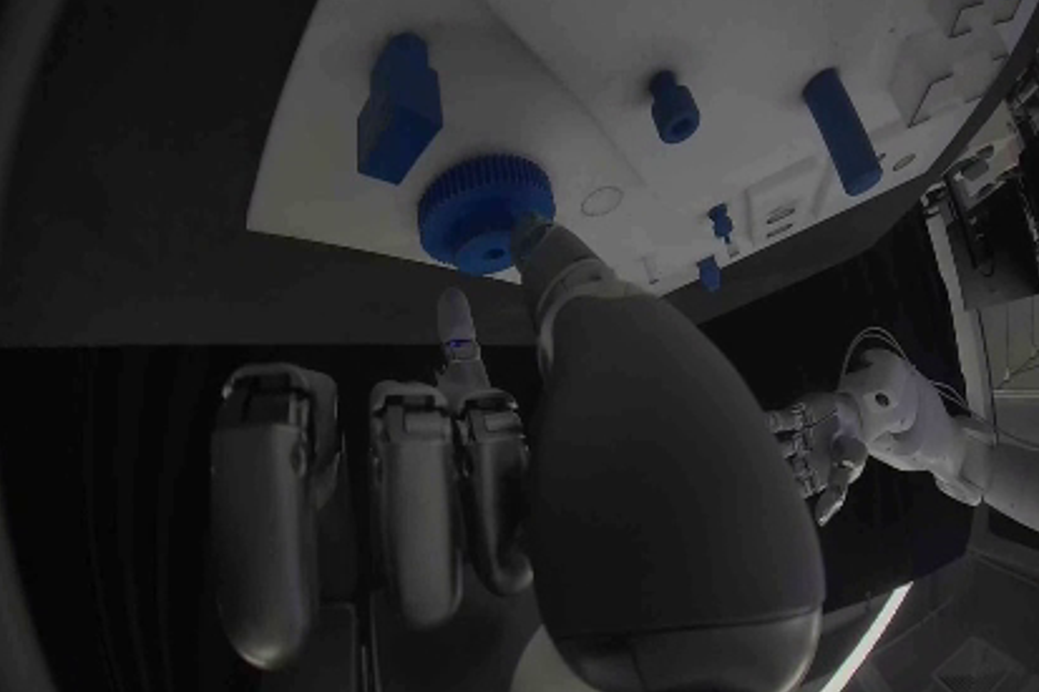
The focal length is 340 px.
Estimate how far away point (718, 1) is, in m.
0.061
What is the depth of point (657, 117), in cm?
8.5
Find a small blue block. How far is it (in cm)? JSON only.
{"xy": [401, 101], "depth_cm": 6.2}
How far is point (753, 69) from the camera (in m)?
0.083
